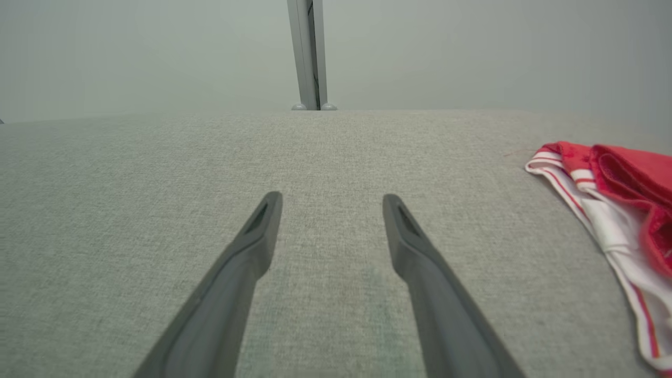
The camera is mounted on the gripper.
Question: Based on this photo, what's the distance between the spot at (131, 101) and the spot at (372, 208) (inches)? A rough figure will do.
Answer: Approximately 30 inches.

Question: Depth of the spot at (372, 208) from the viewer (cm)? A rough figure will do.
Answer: The spot at (372, 208) sits about 17 centimeters away.

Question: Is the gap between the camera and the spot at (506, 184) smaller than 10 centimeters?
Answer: No

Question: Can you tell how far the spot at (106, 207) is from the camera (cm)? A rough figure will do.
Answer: Roughly 18 centimeters from the viewpoint.

